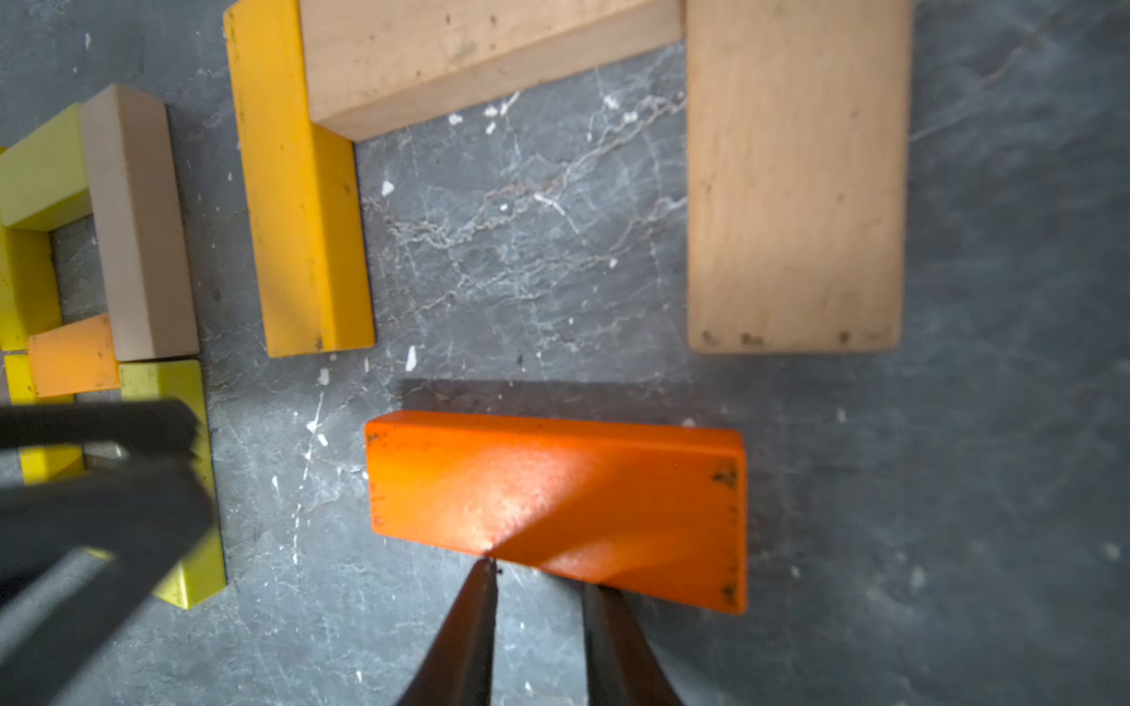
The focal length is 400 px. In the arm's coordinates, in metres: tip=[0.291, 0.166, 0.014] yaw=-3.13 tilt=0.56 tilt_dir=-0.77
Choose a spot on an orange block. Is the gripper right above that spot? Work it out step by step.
Orange block: at (557, 508)
Spot straight below the gripper: (557, 563)
Error right in the image ≈ 0.007 m
Error up in the image ≈ 0.022 m
Image right, in the arm's axes = (cos(yaw), sin(yaw)) = (cos(-3.13), sin(-3.13)) = (-1.000, -0.012)
Image up, in the arm's axes = (-sin(yaw), cos(yaw)) = (0.012, -1.000)
Move = error right × image right + error up × image up = 0.007 × (-1.000, -0.012) + 0.022 × (0.012, -1.000) = (-0.007, -0.022) m
Goal = tip + move = (0.291, 0.166) + (-0.007, -0.022) = (0.284, 0.144) m
Distance to move = √((-0.007)² + (-0.022)²) = 0.023 m
Lined up (within 0.02 m)? 0.023 ≥ 0.02, so no
